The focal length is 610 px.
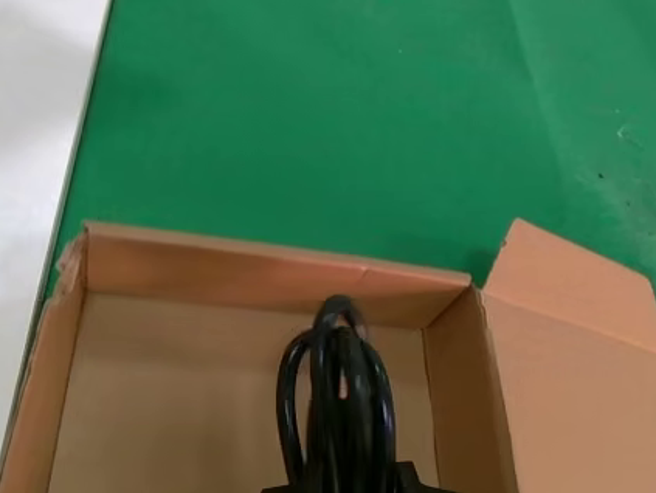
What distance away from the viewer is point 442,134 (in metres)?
0.410

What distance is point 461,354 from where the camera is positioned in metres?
0.291

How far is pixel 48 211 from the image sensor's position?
28.4 centimetres

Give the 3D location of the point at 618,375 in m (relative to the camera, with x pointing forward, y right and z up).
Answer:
(0.323, 0.155, -0.070)

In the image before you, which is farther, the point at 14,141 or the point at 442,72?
the point at 442,72

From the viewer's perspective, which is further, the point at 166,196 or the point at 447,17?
the point at 447,17

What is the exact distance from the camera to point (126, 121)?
330 mm

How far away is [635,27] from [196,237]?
1.628 ft

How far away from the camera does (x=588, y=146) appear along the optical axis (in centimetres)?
45.3

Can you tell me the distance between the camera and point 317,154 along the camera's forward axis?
0.365m

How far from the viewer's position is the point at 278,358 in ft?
0.956

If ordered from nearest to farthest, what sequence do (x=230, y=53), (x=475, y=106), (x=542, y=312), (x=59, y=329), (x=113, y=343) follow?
(x=59, y=329)
(x=113, y=343)
(x=542, y=312)
(x=230, y=53)
(x=475, y=106)

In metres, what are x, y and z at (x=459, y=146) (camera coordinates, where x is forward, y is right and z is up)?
(0.409, 0.088, 0.067)

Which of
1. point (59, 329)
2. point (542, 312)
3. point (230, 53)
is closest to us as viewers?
point (59, 329)

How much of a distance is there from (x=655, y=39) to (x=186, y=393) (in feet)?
1.746

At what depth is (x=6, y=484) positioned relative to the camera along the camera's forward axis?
7.75 inches

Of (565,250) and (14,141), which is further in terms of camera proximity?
(565,250)

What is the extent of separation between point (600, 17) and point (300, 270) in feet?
1.425

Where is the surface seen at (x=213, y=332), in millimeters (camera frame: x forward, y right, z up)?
(287, -54, -41)

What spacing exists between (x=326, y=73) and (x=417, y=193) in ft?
0.330

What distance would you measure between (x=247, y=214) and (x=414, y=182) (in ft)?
0.371

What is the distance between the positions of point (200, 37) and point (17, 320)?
0.683 ft

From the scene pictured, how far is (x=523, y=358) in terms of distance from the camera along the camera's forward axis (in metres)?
0.282
